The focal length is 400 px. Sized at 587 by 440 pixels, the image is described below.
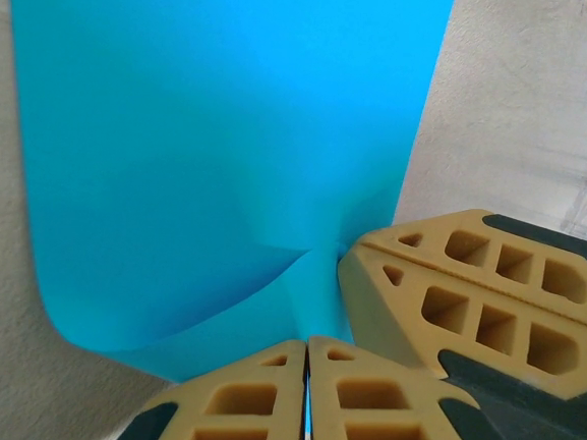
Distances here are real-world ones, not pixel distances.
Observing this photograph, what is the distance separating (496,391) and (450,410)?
0.026m

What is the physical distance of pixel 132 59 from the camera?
0.197 feet

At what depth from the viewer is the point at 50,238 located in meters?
0.061

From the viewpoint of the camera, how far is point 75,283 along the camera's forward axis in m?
0.067

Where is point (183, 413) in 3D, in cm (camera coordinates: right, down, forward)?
(-1.7, 3.0, 6.2)

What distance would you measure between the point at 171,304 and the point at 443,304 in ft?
0.217

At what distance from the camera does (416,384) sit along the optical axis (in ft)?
0.225

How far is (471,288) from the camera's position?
0.098 metres

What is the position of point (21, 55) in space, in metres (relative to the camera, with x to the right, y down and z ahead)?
(-0.035, -0.021, 0.051)

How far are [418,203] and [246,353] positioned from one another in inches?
3.27

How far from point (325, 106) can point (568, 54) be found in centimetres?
18.1

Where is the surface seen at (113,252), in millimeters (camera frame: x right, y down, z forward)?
(-31, 6, 69)

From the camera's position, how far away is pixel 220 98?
0.073 m

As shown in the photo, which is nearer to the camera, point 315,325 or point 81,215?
point 81,215

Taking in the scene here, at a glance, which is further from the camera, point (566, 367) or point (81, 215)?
point (566, 367)

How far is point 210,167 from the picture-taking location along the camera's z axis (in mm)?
77

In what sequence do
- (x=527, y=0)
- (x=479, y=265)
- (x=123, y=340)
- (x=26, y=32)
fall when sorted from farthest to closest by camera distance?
1. (x=527, y=0)
2. (x=479, y=265)
3. (x=123, y=340)
4. (x=26, y=32)

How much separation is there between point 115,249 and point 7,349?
0.022 metres

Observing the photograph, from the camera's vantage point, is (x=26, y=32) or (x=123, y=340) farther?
(x=123, y=340)

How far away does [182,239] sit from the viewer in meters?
0.078

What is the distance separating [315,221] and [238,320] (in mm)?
31

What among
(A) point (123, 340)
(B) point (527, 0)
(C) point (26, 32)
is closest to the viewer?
(C) point (26, 32)

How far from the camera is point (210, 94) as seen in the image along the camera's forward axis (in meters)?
0.071
